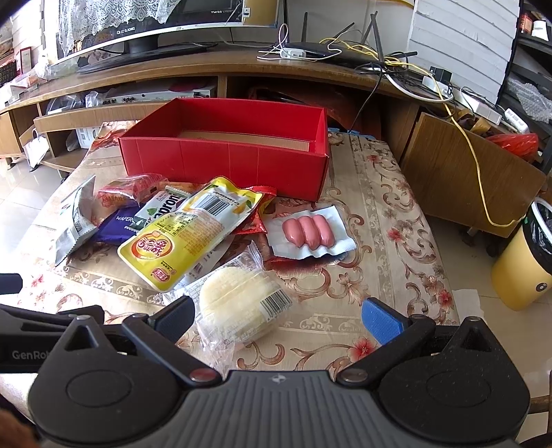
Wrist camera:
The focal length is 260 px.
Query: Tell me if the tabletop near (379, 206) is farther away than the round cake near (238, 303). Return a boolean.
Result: true
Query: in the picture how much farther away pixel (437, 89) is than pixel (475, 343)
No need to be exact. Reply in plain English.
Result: Behind pixel (475, 343), at a greater camera distance, sits pixel (437, 89), by 0.34 m.
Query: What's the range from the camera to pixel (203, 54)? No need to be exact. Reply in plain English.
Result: Pixel (203, 54) sits 0.52 m from the camera.
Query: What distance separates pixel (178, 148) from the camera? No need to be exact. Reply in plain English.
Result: In camera coordinates, pixel (178, 148) has a depth of 0.29 m.
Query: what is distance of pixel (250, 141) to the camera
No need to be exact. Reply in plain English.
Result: Pixel (250, 141) has a depth from the camera of 0.43 m.
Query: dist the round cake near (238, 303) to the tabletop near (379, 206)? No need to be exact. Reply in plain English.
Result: The distance separating the round cake near (238, 303) and the tabletop near (379, 206) is roughly 0.24 m.
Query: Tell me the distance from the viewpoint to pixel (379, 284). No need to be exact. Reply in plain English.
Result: From the look of it, pixel (379, 284) is 0.25 m from the camera.
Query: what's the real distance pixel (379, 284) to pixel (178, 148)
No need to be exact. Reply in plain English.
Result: Pixel (379, 284) and pixel (178, 148) sit about 0.28 m from each other.
